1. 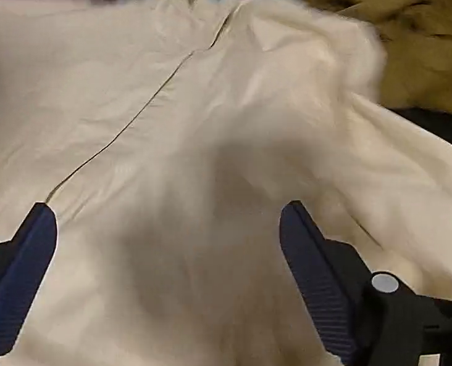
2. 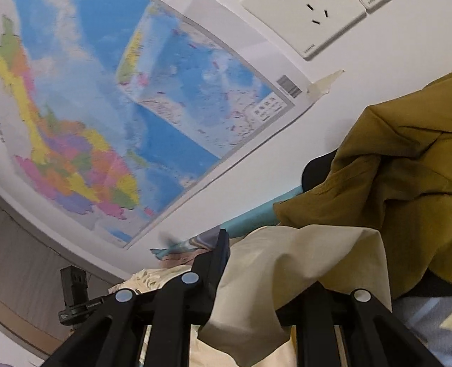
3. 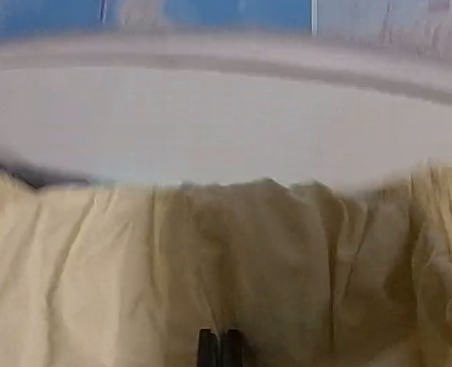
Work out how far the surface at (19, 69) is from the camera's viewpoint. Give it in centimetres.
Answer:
About 27.1 cm.
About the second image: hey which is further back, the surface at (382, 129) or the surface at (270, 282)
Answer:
The surface at (382, 129).
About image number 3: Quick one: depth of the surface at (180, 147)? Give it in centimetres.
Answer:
About 25.2 cm.
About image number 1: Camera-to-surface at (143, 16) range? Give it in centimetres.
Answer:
About 41.4 cm.
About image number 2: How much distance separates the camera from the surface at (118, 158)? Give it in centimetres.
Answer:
About 36.6 cm.
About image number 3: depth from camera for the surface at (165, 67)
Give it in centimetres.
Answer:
About 22.6 cm.
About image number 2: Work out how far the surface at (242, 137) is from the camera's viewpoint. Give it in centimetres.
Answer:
About 27.8 cm.
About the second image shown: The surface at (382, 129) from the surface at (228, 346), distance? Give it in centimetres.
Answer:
About 17.8 cm.
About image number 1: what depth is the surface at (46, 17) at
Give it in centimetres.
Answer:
About 39.1 cm.
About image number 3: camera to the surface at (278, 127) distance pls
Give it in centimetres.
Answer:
About 22.0 cm.
